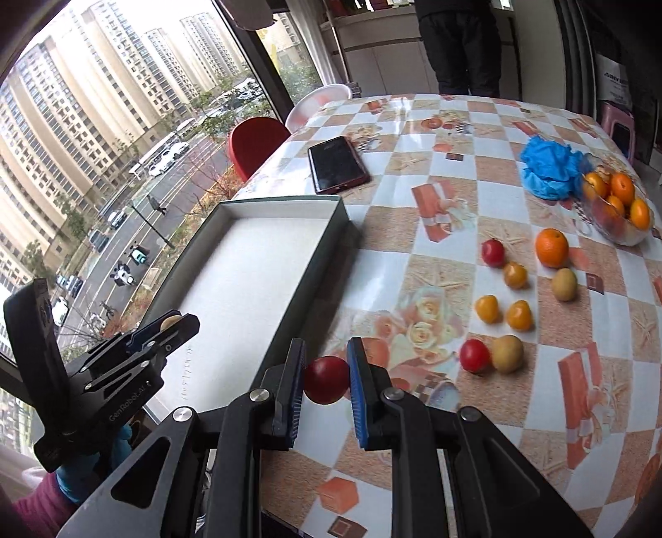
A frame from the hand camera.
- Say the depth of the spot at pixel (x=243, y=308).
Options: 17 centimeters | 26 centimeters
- 26 centimeters
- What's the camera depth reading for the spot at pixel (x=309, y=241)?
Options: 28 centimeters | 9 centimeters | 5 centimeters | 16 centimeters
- 28 centimeters
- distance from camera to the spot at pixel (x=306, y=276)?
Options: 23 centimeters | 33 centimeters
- 23 centimeters
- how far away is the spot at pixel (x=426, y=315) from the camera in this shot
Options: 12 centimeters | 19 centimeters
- 19 centimeters
